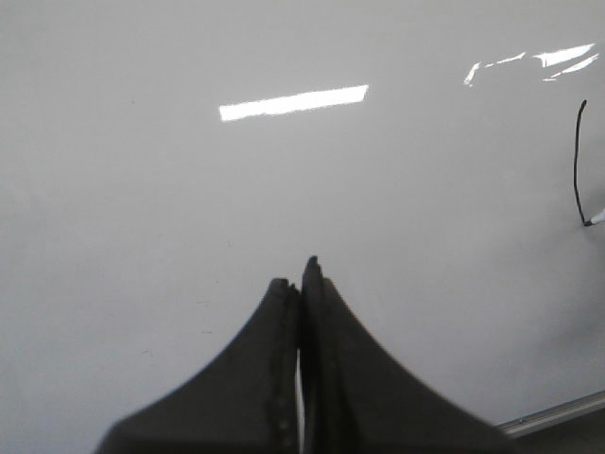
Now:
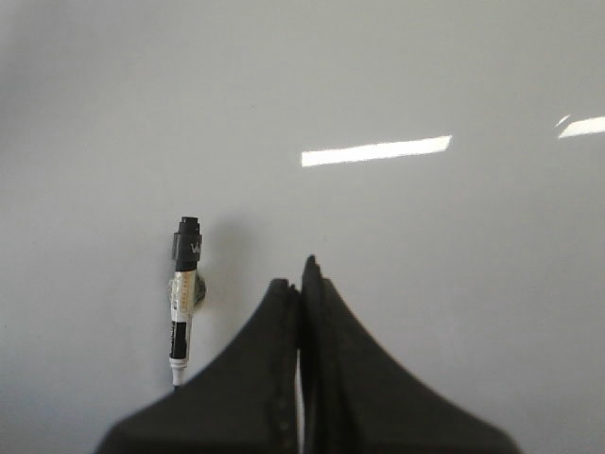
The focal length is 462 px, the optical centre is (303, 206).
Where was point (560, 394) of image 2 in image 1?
[463, 370]
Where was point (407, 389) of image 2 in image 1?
on the gripper
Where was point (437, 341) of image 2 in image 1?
hidden
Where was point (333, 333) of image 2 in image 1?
on the gripper
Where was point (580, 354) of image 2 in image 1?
[481, 330]
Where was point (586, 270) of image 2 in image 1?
[484, 251]
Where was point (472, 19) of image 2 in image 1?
out of view
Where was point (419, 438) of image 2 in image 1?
on the gripper
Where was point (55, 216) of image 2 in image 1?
out of view
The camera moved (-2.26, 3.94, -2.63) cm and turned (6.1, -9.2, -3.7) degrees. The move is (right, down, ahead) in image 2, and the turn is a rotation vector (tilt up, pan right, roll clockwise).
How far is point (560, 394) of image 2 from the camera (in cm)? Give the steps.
Same point in image 1: (463, 370)
Lens distortion: small
Corrected for the turn = (463, 370) rotated by (-6.1, 9.2, 3.7) degrees = (548, 457)
Parallax in y = 457 - 394 = 63 px
Pixels from centre = 457 - 206 = 251 px
Depth = (focal length × move down - pixels from centre × move ahead) / parallax = (462 × 3.94 - 251 × (-2.63)) / 63 = (1820.28 - (-660.13)) / 63 = 2480.41 / 63 = 39.4 cm
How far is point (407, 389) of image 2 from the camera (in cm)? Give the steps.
Same point in image 1: it moves with the camera, so can't triangulate
Estimated depth ≈ 7.2 cm
